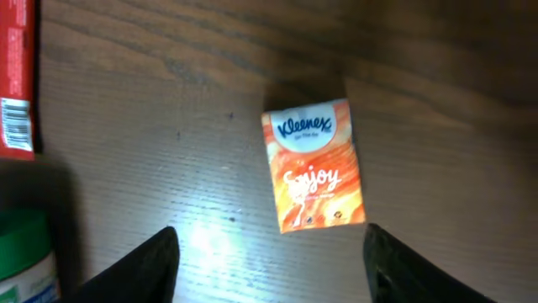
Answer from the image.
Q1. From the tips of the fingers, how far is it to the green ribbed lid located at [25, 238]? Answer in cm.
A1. approximately 15.4 cm

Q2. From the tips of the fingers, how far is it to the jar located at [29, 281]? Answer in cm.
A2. approximately 15.5 cm

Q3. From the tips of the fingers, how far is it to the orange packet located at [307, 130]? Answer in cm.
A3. approximately 7.8 cm

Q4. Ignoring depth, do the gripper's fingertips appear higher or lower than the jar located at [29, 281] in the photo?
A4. higher

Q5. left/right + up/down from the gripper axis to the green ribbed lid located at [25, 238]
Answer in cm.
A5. 14.0 cm to the left, 4.1 cm down

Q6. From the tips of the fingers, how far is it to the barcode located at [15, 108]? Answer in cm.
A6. approximately 18.7 cm

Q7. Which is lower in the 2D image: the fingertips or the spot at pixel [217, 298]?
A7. the spot at pixel [217, 298]

